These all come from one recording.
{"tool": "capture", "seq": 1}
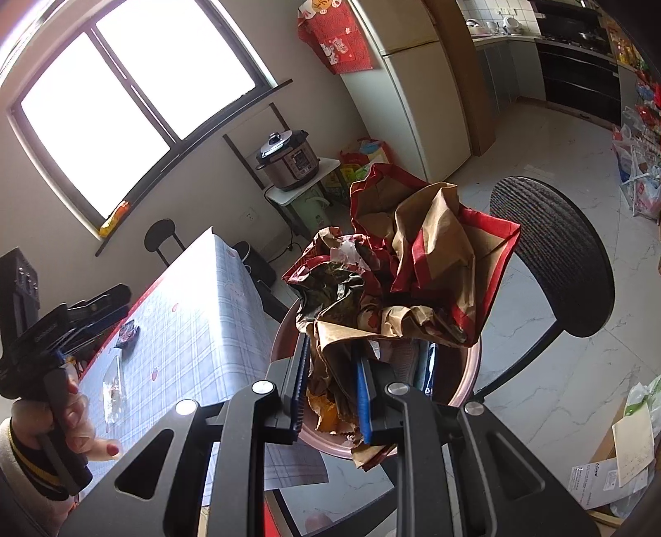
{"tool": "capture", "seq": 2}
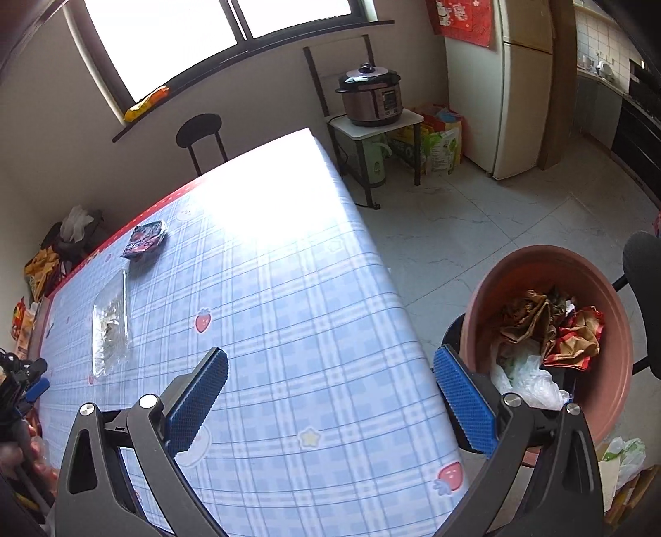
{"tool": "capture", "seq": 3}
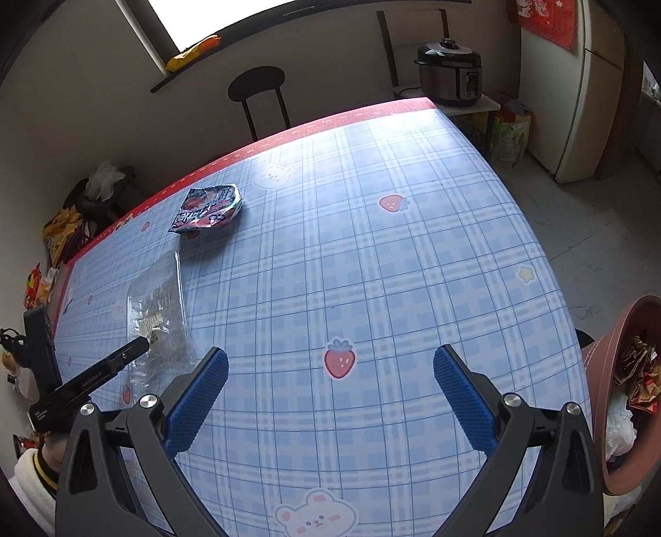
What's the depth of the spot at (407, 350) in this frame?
about 17.8 centimetres

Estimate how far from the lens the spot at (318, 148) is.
about 32.9 centimetres

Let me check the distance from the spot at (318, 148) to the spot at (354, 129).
about 6.3 centimetres

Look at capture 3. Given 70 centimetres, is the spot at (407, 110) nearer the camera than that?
yes

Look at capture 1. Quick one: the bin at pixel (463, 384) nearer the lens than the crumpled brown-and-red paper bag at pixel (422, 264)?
no

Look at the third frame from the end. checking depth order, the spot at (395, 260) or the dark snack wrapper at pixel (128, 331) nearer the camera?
the spot at (395, 260)

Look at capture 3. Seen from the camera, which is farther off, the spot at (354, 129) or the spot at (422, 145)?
the spot at (354, 129)

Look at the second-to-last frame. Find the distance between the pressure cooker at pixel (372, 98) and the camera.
about 87.1 centimetres

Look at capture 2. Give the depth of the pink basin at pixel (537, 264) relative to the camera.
about 24.1 centimetres

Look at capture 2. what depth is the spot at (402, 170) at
about 142.2 centimetres

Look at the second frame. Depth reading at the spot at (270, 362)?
about 22.1 centimetres

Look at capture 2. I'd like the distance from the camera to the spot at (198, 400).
about 7.8 centimetres

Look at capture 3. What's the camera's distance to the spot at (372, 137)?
about 30.9 centimetres

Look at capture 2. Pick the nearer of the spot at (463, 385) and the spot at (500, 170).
the spot at (463, 385)

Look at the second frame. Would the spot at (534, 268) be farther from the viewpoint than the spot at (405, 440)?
yes

